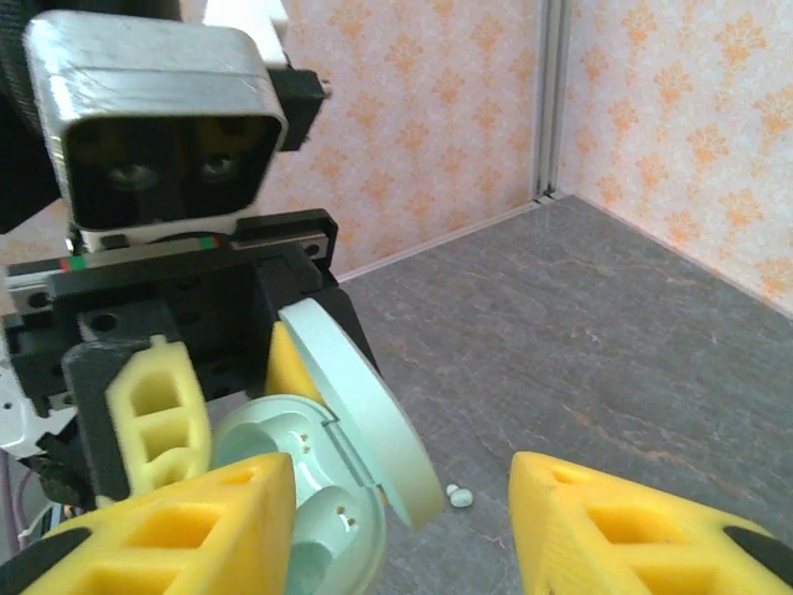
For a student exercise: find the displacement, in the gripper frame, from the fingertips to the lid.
left by 0.6cm, up by 0.6cm and forward by 0.9cm
